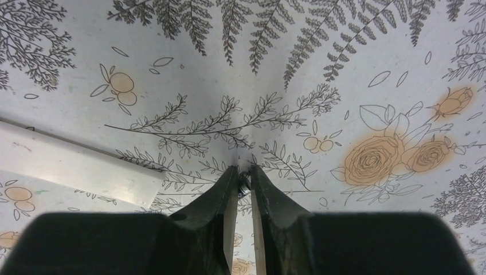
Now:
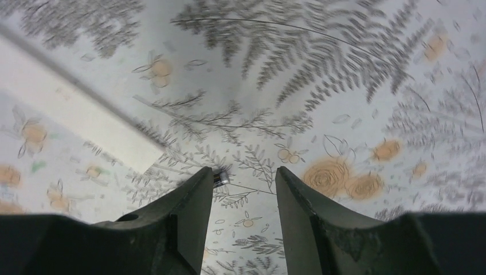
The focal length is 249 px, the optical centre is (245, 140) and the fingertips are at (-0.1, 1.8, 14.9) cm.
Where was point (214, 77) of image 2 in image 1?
[190, 74]
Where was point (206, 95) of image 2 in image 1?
[189, 99]
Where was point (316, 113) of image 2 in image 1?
[341, 81]
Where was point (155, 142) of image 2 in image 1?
[150, 169]
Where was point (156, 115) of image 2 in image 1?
[139, 139]
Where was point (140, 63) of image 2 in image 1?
[95, 82]
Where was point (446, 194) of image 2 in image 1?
out of view
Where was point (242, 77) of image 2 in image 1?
[228, 62]
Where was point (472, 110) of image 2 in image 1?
out of view
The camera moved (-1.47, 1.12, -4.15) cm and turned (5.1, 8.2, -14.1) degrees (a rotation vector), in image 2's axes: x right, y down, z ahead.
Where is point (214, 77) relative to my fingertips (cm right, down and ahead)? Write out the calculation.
Same point in image 1: (190, 74)
Lens distortion: small
Without the rotation = (190, 74) rotated by (-5.1, -8.2, 14.1) degrees = (169, 79)
Shift in x = 169 - 214 = -45 px
Pixels from centre = 169 - 245 = -76 px
Depth = (focal length * move right - pixels from centre * move ahead) / shift = (249 * (-1.47) - (-76) * (-4.15)) / (-45) = (-366.03 - 315.4) / (-45) = -681.43 / (-45) = 15.1 cm
Right of the camera = (x - centre x) * depth / focal length = (214 - 245) * 15.1 / 249 = -1.9 cm
Down from the camera = (y - centre y) * depth / focal length = (77 - 140) * 15.1 / 249 = -3.8 cm
From the fingertips = (right, down, depth) - fingertips = (-1.9, -3.8, 15.1) - (-0.1, 1.8, 14.9) = (-1.8, -5.6, 0.2) cm
Would the fingertips close on that exact spot? no
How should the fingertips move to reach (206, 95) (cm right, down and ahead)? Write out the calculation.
Same point in image 1: (189, 99)
Lens distortion: small
Without the rotation = (189, 99) rotated by (-5.1, -8.2, 14.1) degrees = (161, 103)
Shift in x = 161 - 206 = -45 px
Pixels from centre = 161 - 245 = -84 px
Depth = (focal length * move right - pixels from centre * move ahead) / shift = (249 * (-1.47) - (-84) * (-4.15)) / (-45) = (-366.03 - 348.6) / (-45) = -714.63 / (-45) = 15.9 cm
Right of the camera = (x - centre x) * depth / focal length = (206 - 245) * 15.9 / 249 = -2.5 cm
Down from the camera = (y - centre y) * depth / focal length = (95 - 140) * 15.9 / 249 = -2.9 cm
From the fingertips = (right, down, depth) - fingertips = (-2.5, -2.9, 15.9) - (-0.1, 1.8, 14.9) = (-2.4, -4.7, 1.0) cm
Would the fingertips close on that exact spot? no
